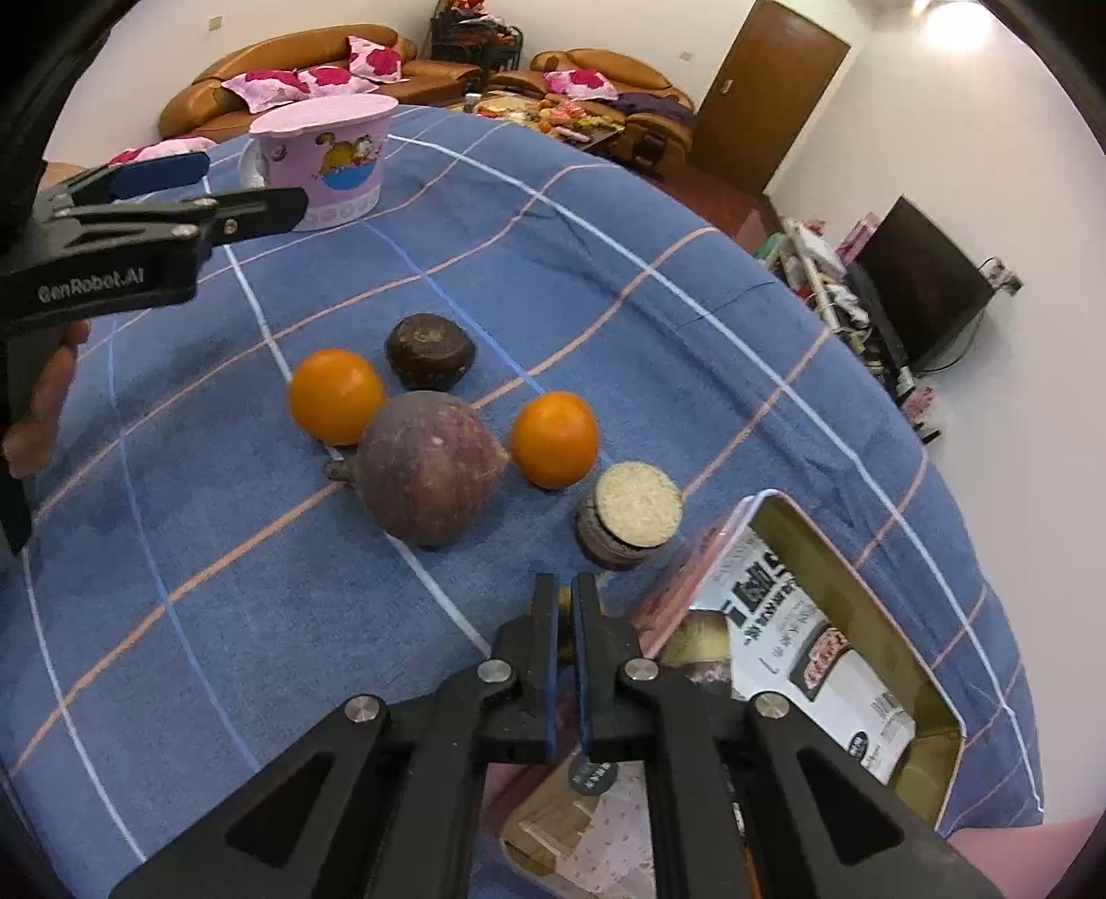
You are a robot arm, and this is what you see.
depth of the dark brown round fruit at x=428, y=350
A) 0.16 m
B) 0.11 m
A

camera to the pink printed cup distance pls
A) 0.31 m
B) 0.04 m
C) 0.16 m
D) 0.08 m
C

Any idea how wide the orange at x=554, y=435 is?
A) 0.12 m
B) 0.03 m
C) 0.06 m
D) 0.23 m
B

